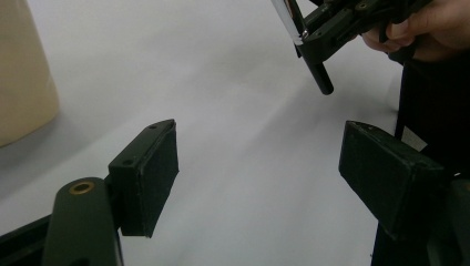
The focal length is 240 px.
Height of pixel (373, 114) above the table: 0cm
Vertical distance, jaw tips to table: 10cm
